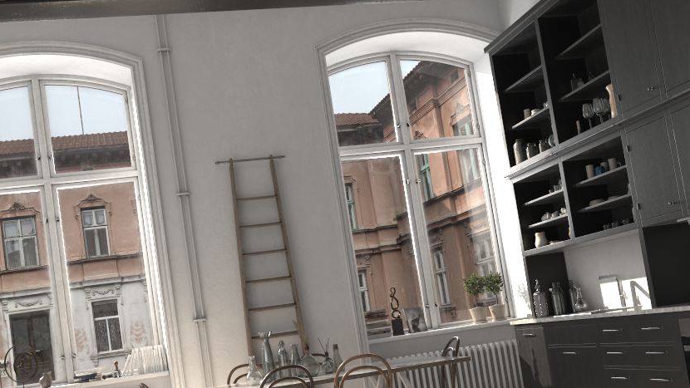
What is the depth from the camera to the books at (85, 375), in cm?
676.8
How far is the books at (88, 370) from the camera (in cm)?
678.4
